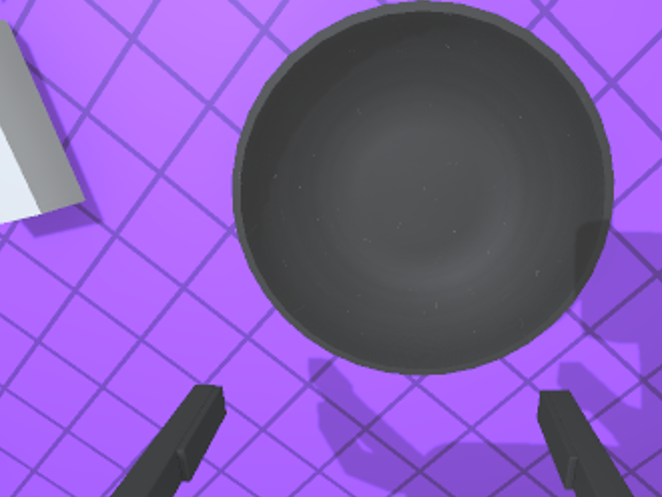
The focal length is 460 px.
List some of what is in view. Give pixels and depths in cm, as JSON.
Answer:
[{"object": "bowl", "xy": [422, 187], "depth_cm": 19.1}]

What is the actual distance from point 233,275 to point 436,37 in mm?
136

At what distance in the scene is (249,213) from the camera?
177mm

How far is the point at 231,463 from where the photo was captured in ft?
0.851

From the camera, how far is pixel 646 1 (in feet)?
0.520

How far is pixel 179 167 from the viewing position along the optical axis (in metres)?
0.212

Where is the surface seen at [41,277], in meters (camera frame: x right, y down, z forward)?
(-0.136, 0.014, 0.242)

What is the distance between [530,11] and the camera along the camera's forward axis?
16.7 centimetres

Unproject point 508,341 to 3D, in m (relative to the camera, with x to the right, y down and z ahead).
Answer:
(0.069, 0.036, 0.171)

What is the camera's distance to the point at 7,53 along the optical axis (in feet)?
0.664

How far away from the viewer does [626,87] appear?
0.551 ft

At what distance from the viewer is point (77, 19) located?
20.1 cm
